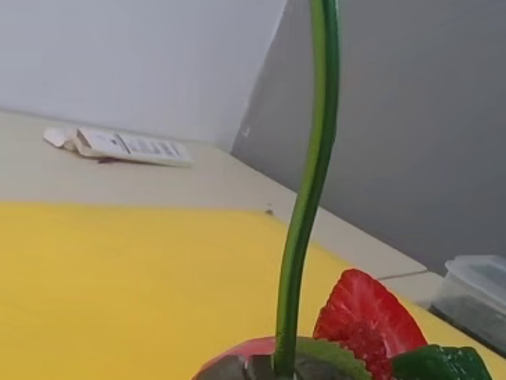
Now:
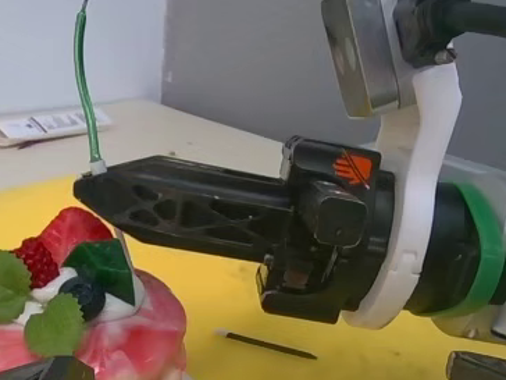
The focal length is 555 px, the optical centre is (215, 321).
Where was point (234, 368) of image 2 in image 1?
out of view
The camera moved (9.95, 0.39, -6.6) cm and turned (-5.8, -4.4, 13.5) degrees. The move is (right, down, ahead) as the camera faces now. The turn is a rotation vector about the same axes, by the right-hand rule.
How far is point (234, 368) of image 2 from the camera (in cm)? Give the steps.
Same point in image 1: out of view, so can't triangulate
Depth by eye ≈ 28.0 cm
